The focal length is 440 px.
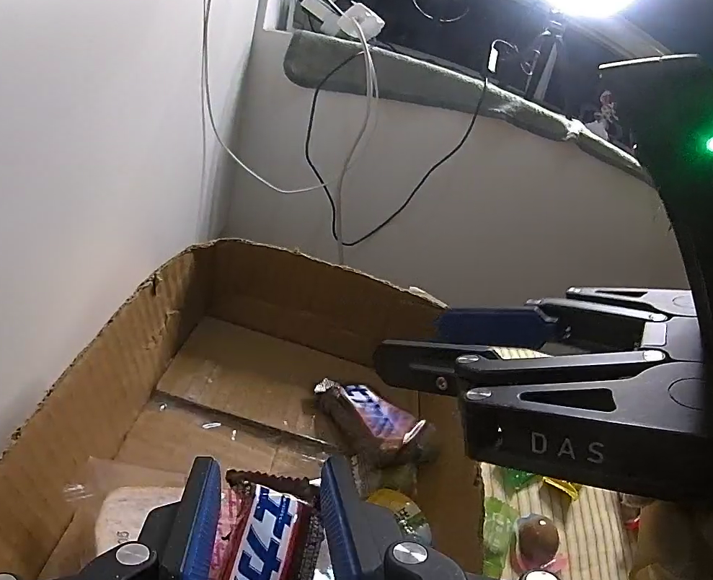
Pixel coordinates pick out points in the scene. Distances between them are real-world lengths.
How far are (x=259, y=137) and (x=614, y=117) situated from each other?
1.18 m

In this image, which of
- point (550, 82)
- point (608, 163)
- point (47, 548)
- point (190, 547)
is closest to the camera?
point (190, 547)

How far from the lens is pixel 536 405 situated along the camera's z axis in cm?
9.7

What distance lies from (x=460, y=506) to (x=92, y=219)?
26.7 cm

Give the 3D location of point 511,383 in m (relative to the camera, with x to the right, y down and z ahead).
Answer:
(0.044, 0.024, 0.117)

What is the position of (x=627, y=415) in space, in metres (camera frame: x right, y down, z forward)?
(0.062, 0.025, 0.084)

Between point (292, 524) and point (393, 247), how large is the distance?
0.59m

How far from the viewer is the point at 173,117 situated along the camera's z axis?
13.48 inches

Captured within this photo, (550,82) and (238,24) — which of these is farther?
(550,82)

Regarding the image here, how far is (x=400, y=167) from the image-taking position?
0.63m

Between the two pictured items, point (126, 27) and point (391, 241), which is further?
point (391, 241)

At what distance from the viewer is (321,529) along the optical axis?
5.09 inches

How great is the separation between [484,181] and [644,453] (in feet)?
1.98

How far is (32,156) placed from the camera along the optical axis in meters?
0.17

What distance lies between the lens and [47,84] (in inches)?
6.26

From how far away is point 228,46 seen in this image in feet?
1.44

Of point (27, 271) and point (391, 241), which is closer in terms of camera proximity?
point (27, 271)

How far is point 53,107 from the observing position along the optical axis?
171 mm

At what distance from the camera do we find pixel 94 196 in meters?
0.24

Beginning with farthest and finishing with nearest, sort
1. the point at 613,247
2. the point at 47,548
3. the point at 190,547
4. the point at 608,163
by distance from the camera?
the point at 613,247 → the point at 608,163 → the point at 47,548 → the point at 190,547

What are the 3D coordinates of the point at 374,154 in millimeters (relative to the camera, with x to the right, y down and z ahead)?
(31, -195, 619)

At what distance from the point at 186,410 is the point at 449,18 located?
1419 millimetres

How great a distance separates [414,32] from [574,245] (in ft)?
3.07
